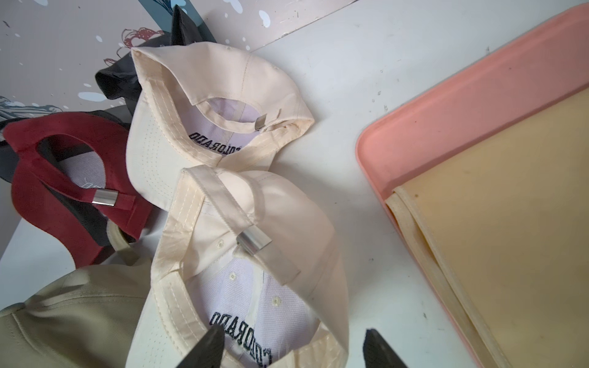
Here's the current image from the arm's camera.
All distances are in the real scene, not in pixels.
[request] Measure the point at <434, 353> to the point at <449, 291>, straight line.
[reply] 1.7 in
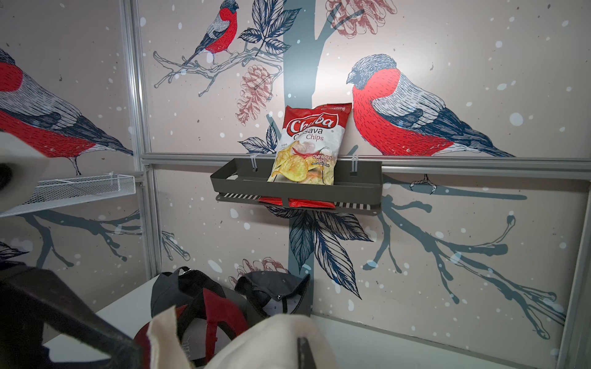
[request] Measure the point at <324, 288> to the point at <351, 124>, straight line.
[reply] 18.2 in
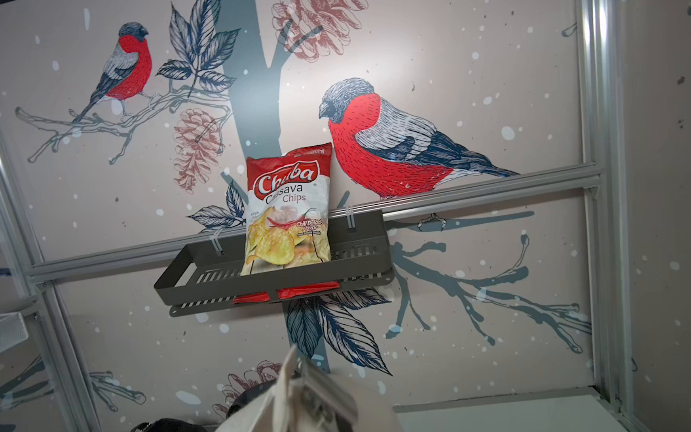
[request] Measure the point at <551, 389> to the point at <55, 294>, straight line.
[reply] 45.4 in
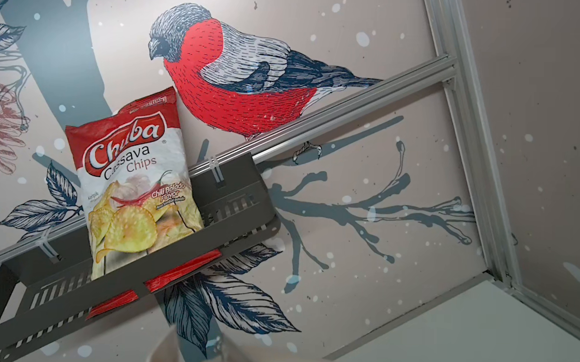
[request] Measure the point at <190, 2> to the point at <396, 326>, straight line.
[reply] 26.6 in
